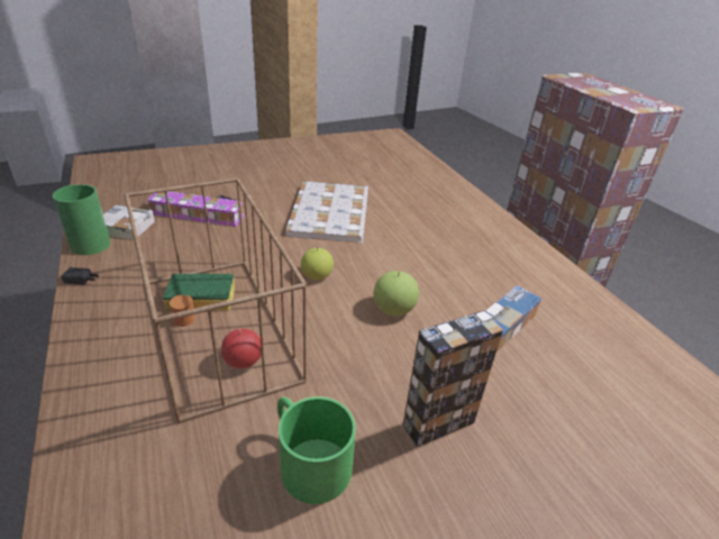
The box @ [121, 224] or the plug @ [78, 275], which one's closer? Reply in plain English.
The plug is closer to the camera.

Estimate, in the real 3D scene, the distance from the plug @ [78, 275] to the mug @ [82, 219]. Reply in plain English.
Estimated: 111 mm.

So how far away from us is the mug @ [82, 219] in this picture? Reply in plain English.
Maybe 895 mm.

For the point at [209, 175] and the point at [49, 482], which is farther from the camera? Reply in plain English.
That would be the point at [209, 175].

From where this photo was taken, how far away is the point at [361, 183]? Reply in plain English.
It's about 1265 mm away.

